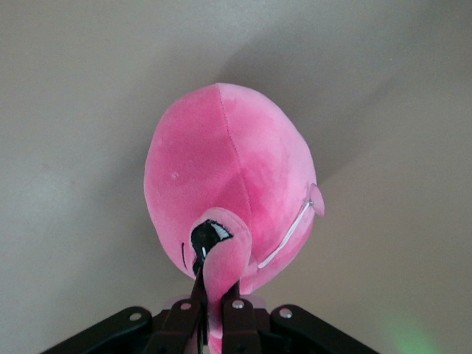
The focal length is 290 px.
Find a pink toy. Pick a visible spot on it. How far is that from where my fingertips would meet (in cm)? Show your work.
Where the fingertips would meet: at (219, 282), depth ≈ 16.4 cm
Pink toy: at (231, 192), depth ≈ 18.2 cm
Ahead = object depth - fingertip depth = 18.2 - 16.4 = 1.8 cm
Right of the fingertips ≈ 0.7 cm
Down from the fingertips ≈ -5.1 cm
Straight-line distance = sqrt(ahead^2 + right^2 + down^2) = sqrt(1.8^2 + 0.7^2 + (-5.1)^2) = 5.5 cm
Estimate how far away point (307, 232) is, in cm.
19.9
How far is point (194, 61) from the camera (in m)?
0.298
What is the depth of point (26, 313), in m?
0.440
